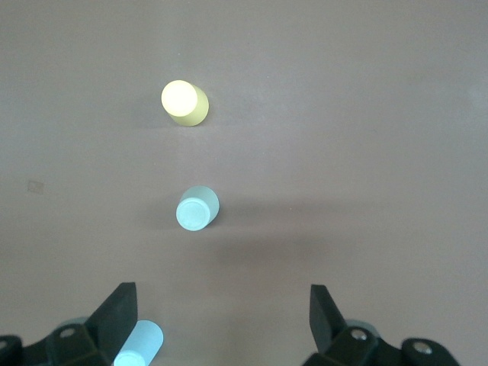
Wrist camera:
**Quick check: fingertips to the light blue cup at column 197, row 210, along the approach axis, how far?**
321 mm.

**Lateral offset direction of the light blue cup at column 197, row 210 relative to the TCP: left or right?**
Left!

